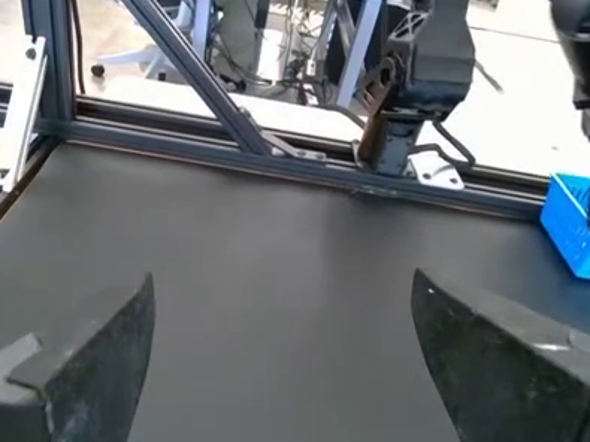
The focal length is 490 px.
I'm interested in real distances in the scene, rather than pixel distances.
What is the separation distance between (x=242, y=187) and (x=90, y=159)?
0.530ft

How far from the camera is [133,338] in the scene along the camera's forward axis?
0.277 ft

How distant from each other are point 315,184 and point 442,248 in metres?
0.14

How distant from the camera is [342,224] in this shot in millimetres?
483

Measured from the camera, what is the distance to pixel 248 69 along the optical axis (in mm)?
2524

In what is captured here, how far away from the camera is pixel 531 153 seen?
0.71 m

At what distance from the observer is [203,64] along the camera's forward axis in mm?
464

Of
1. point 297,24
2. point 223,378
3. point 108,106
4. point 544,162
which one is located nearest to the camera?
point 223,378

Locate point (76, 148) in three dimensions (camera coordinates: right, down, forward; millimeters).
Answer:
(-233, -77, 493)

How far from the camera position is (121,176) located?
468 millimetres

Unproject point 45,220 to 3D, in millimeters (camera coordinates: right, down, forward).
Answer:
(-216, -1, 398)

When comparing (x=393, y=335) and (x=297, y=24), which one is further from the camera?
(x=297, y=24)

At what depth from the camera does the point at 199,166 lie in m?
0.51

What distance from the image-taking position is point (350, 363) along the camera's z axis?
35.2 cm

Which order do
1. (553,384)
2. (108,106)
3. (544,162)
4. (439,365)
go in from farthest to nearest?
(544,162), (108,106), (439,365), (553,384)

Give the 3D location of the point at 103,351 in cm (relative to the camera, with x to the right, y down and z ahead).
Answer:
(-2.9, 2.0, 7.2)

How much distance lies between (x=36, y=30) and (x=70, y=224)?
197mm

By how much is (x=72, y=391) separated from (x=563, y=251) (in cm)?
53.5

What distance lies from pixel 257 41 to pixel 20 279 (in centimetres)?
235.0

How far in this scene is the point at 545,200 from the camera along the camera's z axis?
553mm

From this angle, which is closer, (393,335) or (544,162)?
(393,335)

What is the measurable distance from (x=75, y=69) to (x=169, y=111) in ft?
0.37

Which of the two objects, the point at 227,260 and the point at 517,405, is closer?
the point at 517,405
